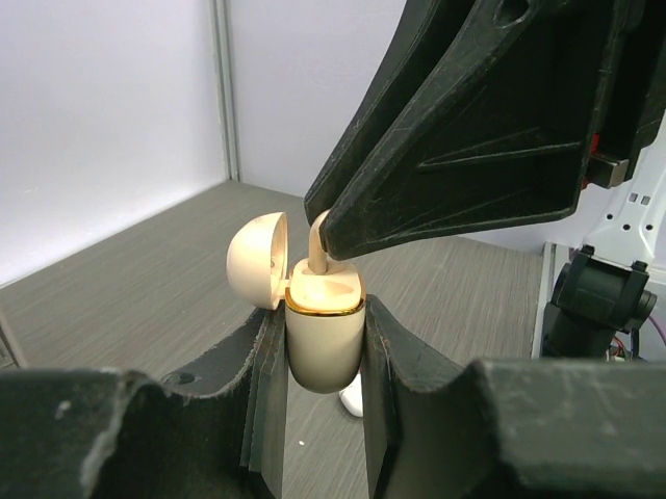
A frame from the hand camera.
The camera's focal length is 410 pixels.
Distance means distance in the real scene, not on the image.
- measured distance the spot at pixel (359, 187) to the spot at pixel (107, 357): 0.474 metres
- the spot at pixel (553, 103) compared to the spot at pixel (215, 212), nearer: the spot at pixel (553, 103)
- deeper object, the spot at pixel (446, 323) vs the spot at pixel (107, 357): the spot at pixel (446, 323)
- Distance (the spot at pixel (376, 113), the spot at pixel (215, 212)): 0.739 metres
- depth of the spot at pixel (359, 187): 0.119 metres
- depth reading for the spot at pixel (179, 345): 0.500 metres
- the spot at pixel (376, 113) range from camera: 0.130 metres
